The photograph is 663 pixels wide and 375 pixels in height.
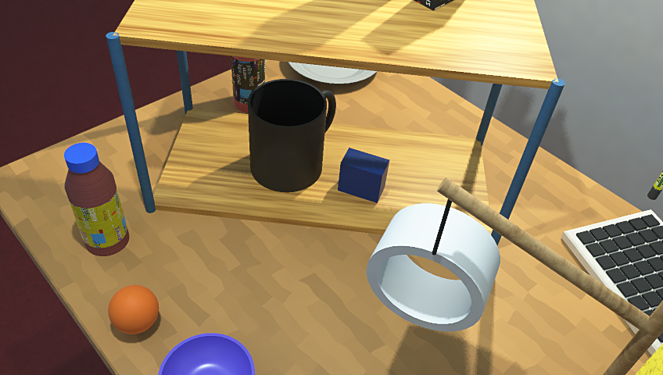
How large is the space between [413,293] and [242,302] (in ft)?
0.690

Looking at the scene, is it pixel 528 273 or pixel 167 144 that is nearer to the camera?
pixel 528 273

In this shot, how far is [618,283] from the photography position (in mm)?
667

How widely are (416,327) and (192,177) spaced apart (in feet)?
1.067

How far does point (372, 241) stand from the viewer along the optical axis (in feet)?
2.325

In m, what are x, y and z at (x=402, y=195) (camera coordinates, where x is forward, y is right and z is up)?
(0.751, 0.087, -0.010)

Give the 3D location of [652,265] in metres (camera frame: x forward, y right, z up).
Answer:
(0.689, 0.364, -0.088)

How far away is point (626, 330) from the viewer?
2.120 feet

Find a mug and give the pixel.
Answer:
[286, 146]

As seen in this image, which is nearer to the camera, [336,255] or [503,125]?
[336,255]

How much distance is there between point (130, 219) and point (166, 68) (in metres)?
1.843

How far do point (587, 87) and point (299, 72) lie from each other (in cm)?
47.4

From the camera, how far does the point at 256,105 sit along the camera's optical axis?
0.729 m

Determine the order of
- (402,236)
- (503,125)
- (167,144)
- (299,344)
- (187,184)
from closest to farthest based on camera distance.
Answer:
(402,236)
(299,344)
(187,184)
(167,144)
(503,125)

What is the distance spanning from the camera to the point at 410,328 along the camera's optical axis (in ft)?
2.067

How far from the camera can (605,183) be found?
1051mm

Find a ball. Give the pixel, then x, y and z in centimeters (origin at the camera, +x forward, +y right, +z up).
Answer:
(133, 309), at (57.5, -18.7, -11.6)

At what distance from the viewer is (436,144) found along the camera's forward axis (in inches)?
32.40

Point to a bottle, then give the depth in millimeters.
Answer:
(94, 201), 608 millimeters

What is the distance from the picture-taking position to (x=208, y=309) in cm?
63.0
